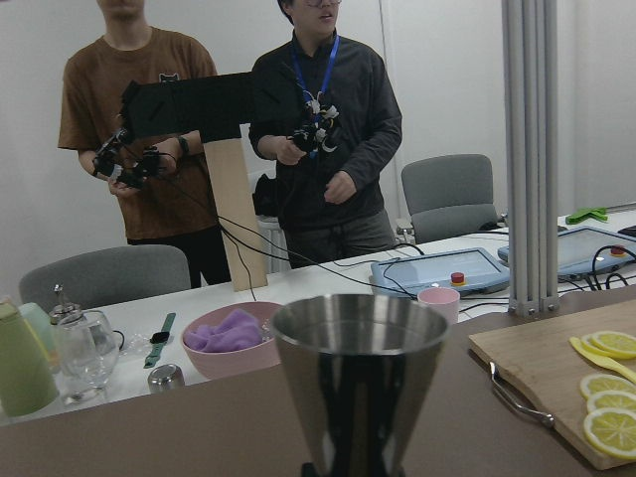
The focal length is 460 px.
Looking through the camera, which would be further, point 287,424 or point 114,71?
point 114,71

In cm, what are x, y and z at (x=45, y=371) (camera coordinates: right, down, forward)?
(-38.7, 18.4, 65.3)

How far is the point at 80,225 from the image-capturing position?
91.08 inches

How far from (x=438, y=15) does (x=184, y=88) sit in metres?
1.910

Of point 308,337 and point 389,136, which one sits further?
point 389,136

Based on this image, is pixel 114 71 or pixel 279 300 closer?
pixel 279 300

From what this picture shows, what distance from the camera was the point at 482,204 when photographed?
226.9 cm

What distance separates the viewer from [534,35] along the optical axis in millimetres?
581

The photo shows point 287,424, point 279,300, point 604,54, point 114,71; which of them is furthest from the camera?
point 604,54

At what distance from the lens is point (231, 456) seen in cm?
48.5

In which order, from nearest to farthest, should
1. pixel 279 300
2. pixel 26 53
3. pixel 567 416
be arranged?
pixel 567 416, pixel 279 300, pixel 26 53

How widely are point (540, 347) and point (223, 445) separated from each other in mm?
397

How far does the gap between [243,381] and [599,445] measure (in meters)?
0.408

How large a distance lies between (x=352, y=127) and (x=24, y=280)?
1.045 m

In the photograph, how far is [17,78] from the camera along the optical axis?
2087 mm

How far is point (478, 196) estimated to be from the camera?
2.264 meters

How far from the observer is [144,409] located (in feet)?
1.914

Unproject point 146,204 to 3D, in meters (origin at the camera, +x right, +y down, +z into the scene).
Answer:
(-0.550, -0.118, 1.479)

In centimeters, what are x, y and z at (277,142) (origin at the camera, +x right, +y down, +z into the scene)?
(-12.6, -30.6, 143.3)

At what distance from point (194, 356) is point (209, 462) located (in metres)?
0.257

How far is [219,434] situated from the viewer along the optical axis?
0.522 m

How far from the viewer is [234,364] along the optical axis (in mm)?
709

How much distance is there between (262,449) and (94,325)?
32.5cm
